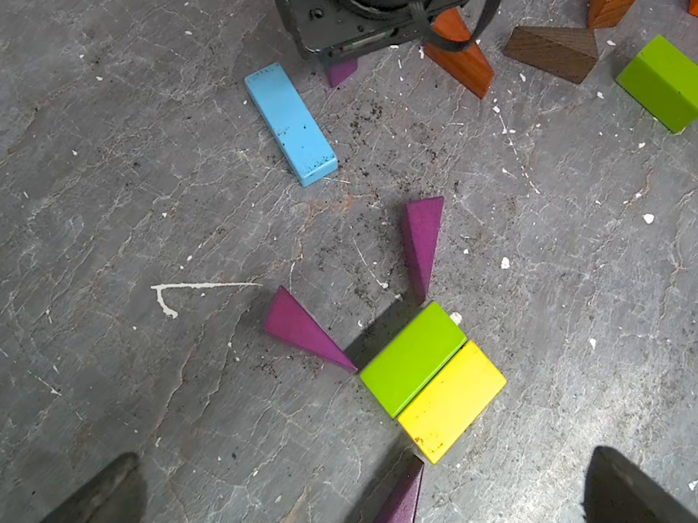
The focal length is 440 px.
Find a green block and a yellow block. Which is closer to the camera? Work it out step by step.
Green block: pixel (665, 80), depth ≈ 31.6 cm
Yellow block: pixel (457, 394), depth ≈ 24.2 cm
Depths: 24.2 < 31.6
Closer to the camera: yellow block
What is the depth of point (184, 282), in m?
0.282
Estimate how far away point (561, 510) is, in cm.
25.5
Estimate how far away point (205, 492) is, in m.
0.248
